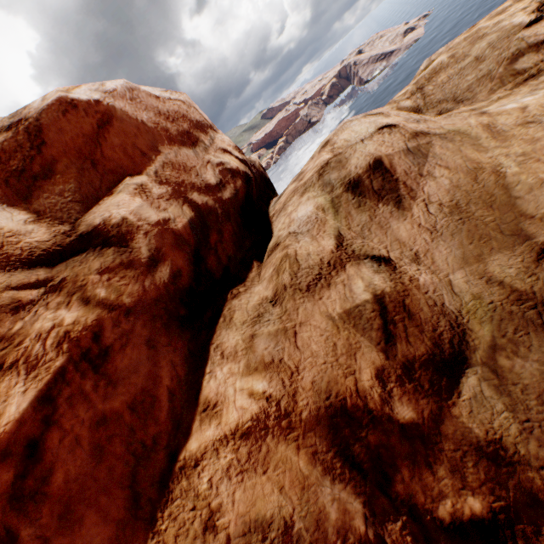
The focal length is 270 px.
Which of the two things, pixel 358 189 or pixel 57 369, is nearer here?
pixel 57 369

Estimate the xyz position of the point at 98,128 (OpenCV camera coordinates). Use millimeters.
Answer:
(-2393, -1972, 3744)

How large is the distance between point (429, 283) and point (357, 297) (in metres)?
0.86

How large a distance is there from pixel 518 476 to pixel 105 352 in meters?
3.74

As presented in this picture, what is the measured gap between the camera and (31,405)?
2.12 metres

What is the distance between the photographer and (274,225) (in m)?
4.87

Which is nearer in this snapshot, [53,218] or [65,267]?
[65,267]

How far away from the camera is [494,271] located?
9.55ft

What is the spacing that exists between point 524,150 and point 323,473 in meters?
4.14

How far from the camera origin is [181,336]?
2.94 metres

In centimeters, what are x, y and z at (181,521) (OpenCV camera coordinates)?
(-74, 205, 224)

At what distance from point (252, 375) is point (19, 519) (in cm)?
197

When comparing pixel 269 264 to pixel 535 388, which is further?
pixel 269 264

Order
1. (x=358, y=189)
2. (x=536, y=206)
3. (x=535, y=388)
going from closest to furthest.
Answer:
(x=535, y=388) → (x=536, y=206) → (x=358, y=189)

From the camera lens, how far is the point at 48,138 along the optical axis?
11.7 feet

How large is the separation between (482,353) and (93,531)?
150 inches

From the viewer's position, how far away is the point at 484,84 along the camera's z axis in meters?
4.91

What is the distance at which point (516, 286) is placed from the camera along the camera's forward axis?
8.93 ft

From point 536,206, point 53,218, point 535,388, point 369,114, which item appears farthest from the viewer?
point 369,114

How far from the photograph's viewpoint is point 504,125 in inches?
145

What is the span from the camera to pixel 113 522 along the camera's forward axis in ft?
7.21

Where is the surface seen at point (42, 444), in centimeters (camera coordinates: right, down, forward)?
(-178, 135, 212)

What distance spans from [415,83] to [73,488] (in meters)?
9.16
